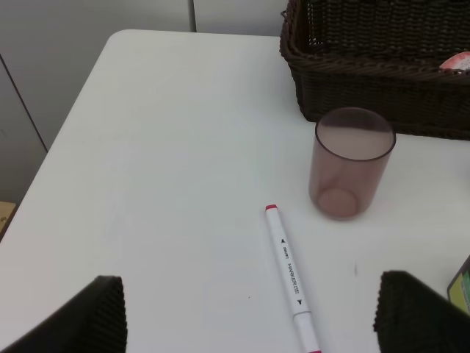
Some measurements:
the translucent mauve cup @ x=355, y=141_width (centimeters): 5.8
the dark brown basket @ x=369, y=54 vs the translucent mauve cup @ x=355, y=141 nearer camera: translucent mauve cup
